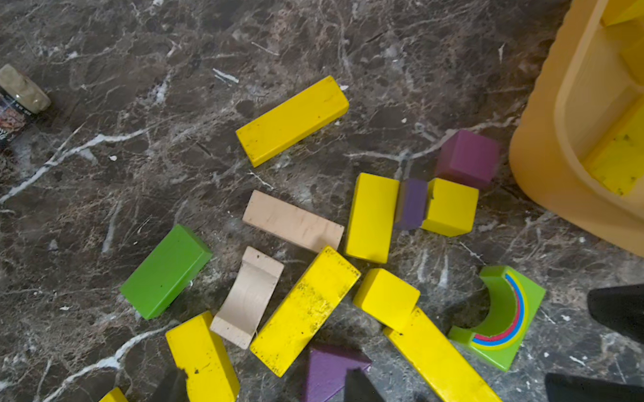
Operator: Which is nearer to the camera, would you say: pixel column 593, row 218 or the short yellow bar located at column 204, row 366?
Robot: short yellow bar located at column 204, row 366
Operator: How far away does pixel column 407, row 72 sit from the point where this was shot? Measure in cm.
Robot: 29.5
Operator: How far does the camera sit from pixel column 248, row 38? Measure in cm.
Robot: 28.6
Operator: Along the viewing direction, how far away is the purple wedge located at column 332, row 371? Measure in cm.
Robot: 21.4
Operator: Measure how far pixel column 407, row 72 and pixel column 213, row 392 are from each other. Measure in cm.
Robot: 27.9
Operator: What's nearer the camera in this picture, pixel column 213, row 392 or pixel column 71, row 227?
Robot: pixel column 213, row 392
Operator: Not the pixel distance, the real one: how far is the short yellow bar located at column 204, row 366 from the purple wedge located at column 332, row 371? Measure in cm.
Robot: 8.5
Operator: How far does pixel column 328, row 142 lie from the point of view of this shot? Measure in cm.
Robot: 27.6
